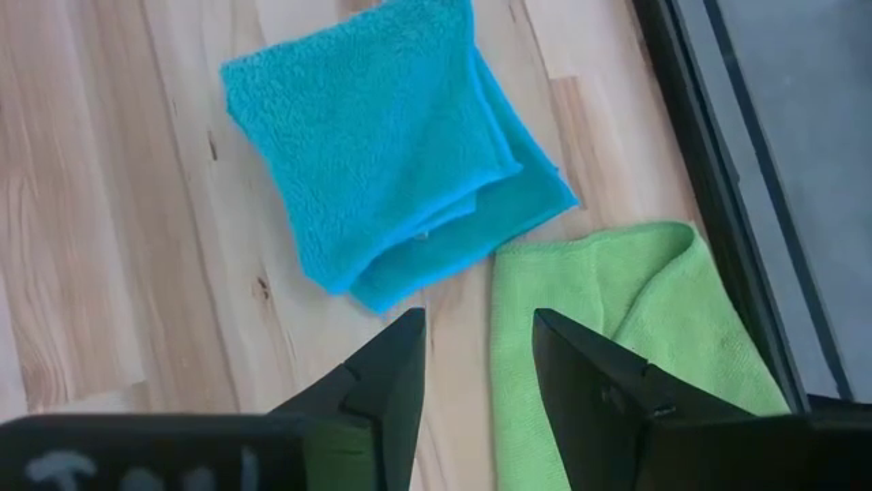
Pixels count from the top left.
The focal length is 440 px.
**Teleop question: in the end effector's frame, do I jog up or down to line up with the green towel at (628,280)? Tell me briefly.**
Shift down.

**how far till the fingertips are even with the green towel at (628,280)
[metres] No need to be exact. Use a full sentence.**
The axial distance from the jaws to the green towel at (628,280) is 0.17 metres.

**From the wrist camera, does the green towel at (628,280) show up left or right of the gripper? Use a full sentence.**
The side of the gripper that the green towel at (628,280) is on is the right.

